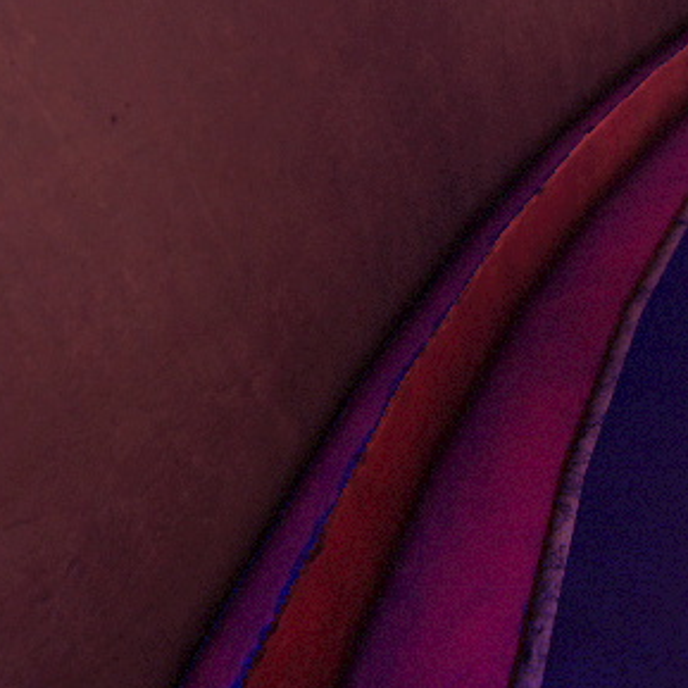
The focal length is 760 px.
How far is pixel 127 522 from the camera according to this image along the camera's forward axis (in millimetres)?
5781

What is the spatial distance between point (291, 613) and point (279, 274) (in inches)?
131

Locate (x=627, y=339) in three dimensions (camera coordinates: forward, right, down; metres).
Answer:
(10.38, 4.02, -0.05)

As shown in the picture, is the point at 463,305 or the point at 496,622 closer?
the point at 496,622

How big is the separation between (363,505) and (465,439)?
233cm

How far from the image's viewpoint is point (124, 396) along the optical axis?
19.5ft

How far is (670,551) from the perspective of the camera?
272 inches

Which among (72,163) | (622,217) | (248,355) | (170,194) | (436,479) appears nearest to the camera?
(72,163)

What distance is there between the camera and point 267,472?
7327 mm

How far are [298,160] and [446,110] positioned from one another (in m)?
3.70

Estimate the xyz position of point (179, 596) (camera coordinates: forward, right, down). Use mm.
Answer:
(6112, -1280, 2046)

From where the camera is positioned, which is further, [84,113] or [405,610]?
[405,610]

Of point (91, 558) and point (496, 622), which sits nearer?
point (91, 558)

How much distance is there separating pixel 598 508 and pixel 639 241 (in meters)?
6.21

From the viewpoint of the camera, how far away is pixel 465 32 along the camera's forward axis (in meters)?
11.6

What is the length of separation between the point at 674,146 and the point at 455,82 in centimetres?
655

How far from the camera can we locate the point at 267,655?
6.02 m

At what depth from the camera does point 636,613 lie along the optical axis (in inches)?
254

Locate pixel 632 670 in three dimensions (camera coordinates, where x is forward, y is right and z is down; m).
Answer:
(5.97, 2.49, 2.83)

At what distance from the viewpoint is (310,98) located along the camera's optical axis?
863 centimetres

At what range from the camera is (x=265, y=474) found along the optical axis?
729cm

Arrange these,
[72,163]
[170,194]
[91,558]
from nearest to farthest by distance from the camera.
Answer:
[91,558]
[72,163]
[170,194]

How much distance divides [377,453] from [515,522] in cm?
167
